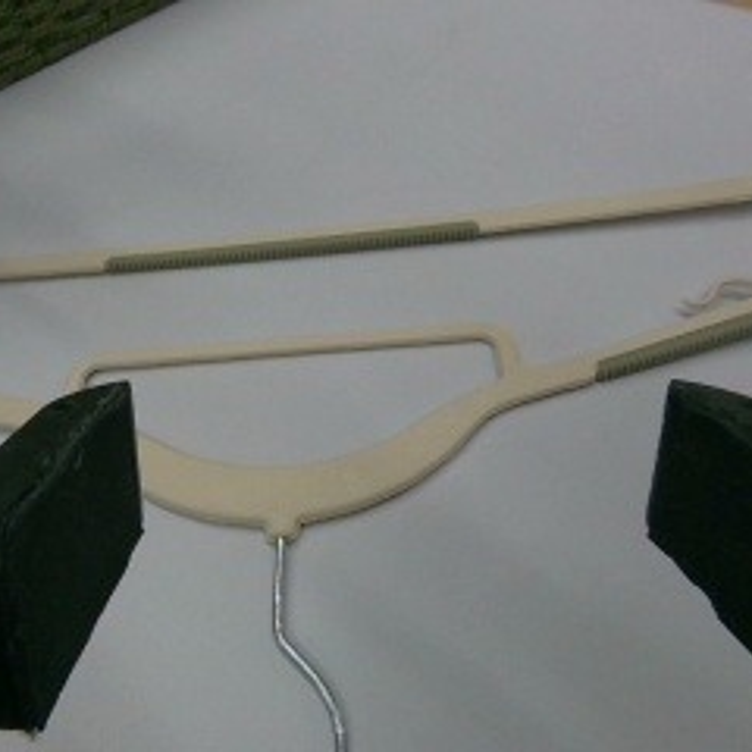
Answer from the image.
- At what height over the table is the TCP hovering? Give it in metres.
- The tool tip's height over the table is 0.085 m.
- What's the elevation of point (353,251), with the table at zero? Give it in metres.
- Point (353,251) is 0.000 m above the table.
